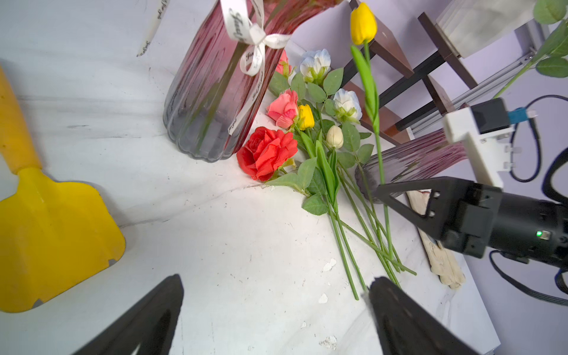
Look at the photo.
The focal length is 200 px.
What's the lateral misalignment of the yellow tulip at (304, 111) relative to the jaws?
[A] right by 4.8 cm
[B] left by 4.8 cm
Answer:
[A] right by 4.8 cm
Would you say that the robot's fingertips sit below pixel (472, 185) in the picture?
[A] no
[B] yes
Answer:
[B] yes
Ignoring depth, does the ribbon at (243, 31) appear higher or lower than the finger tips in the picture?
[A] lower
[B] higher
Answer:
[B] higher
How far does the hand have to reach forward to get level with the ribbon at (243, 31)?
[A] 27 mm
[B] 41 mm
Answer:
[B] 41 mm
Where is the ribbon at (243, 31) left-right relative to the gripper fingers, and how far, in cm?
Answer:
Left by 1.5 cm.
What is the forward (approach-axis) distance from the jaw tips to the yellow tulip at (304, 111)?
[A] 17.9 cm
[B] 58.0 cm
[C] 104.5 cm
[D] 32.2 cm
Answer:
[D] 32.2 cm
